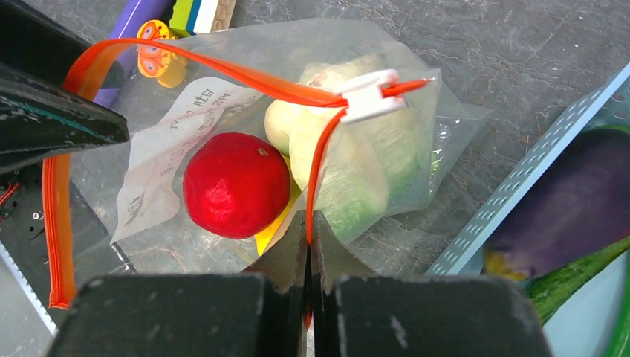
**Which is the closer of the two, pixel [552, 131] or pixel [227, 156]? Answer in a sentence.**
Pixel [227, 156] sits closer.

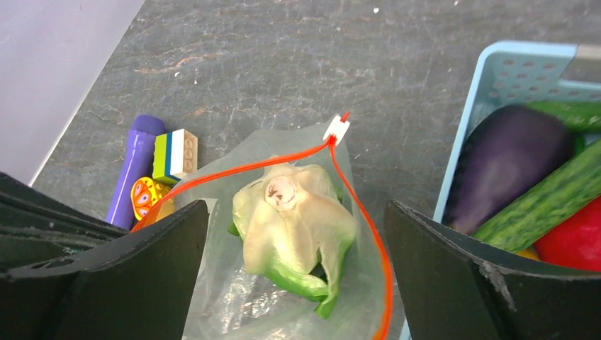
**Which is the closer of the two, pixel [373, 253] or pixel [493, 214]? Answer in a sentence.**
Pixel [493, 214] sits closer.

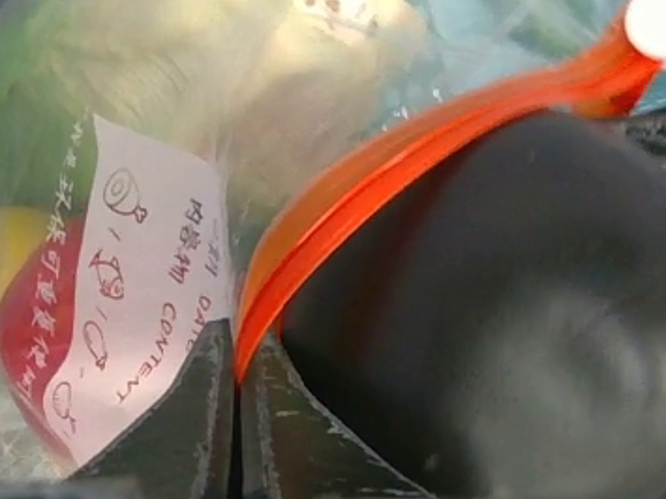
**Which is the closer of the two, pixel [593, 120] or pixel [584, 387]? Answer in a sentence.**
Pixel [584, 387] sits closer.

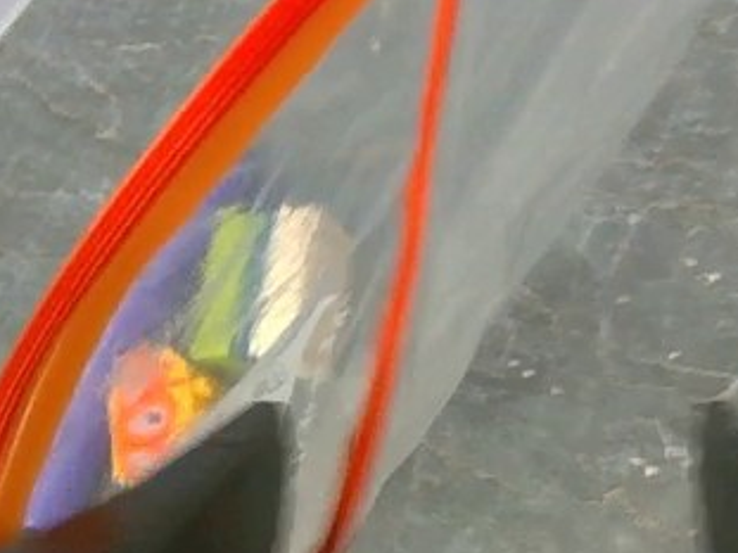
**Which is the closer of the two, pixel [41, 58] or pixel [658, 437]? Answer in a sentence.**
Pixel [658, 437] sits closer.

